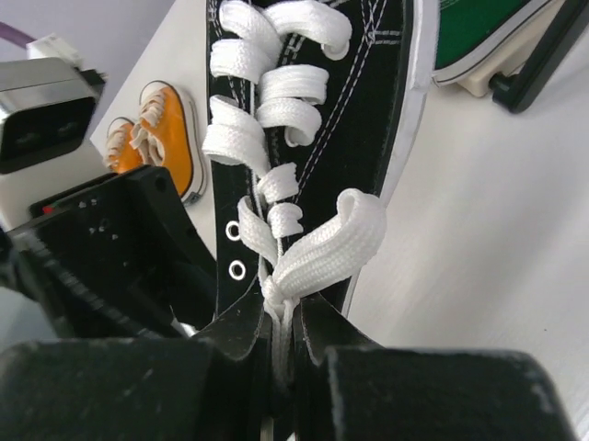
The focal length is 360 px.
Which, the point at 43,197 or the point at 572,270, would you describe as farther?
the point at 572,270

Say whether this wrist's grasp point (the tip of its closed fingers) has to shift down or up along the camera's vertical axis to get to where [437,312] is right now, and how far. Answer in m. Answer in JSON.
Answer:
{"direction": "down", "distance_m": 0.052}

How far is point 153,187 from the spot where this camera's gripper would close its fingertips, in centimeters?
8.9

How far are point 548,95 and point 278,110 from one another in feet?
0.935

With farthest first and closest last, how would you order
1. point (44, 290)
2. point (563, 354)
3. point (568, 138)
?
point (568, 138)
point (563, 354)
point (44, 290)

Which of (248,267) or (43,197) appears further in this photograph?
(43,197)

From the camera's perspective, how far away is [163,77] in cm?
64.9

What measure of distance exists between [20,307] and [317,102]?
805 mm

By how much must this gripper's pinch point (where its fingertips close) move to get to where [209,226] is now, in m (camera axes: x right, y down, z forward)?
(-0.107, -0.016, 0.319)

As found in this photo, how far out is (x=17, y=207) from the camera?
15.9 centimetres

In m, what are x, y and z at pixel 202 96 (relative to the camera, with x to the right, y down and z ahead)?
(-0.145, -0.199, 0.563)

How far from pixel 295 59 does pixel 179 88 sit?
0.514m

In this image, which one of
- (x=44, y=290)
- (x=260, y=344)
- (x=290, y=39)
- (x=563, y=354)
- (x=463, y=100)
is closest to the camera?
(x=260, y=344)

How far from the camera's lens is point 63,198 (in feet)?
0.543

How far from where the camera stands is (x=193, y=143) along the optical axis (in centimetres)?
51.2

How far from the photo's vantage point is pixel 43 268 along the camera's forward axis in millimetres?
152

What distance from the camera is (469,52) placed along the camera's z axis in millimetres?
280

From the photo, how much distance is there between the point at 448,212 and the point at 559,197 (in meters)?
0.078

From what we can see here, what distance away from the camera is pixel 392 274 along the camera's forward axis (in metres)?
0.320

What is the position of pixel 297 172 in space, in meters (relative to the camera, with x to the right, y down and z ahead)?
(0.001, -0.018, 0.125)

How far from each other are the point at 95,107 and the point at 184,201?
1.050ft

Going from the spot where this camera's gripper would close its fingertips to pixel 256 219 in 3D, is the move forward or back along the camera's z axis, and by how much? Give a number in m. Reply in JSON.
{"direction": "back", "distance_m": 0.028}

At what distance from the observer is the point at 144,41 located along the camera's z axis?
2.524 feet

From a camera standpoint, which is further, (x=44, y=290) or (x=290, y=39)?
(x=44, y=290)

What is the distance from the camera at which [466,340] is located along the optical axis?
274mm

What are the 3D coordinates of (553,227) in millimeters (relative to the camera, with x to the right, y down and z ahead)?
(192, 3, 264)

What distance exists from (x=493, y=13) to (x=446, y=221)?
0.531ft
